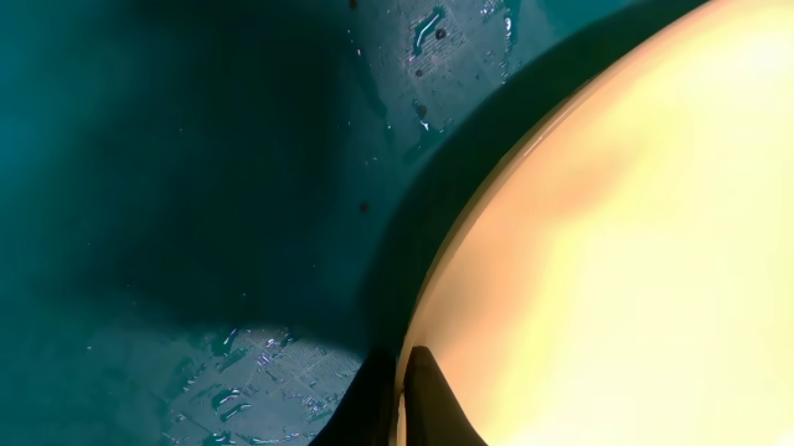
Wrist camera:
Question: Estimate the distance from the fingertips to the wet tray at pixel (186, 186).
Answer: 0.060 m

